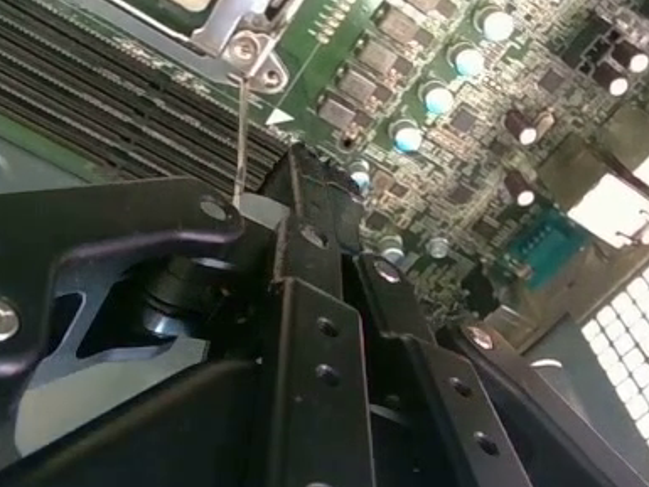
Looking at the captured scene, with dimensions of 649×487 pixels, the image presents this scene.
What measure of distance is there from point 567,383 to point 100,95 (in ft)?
0.544

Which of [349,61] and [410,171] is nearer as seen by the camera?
[349,61]

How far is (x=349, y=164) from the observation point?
0.219m

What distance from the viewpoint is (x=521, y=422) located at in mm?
107

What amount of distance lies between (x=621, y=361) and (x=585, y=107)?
0.078 meters

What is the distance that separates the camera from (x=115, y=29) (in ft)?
0.621

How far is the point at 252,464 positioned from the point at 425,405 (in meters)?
0.030

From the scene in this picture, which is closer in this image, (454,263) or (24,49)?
(24,49)

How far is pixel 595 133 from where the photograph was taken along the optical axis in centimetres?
21.8

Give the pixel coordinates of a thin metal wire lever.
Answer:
(241,135)

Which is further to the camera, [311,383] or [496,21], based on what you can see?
[496,21]

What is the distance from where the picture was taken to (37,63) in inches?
7.55

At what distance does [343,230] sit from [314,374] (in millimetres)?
56

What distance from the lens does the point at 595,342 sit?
0.208 metres

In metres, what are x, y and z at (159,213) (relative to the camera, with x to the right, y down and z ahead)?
(-0.025, -0.005, 0.100)

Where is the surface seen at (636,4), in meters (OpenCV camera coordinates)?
(0.089, -0.069, 0.197)

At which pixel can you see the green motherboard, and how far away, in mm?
(535, 78), 208 mm

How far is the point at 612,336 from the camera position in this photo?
0.668 ft

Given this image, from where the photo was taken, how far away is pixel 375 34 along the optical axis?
19.6cm
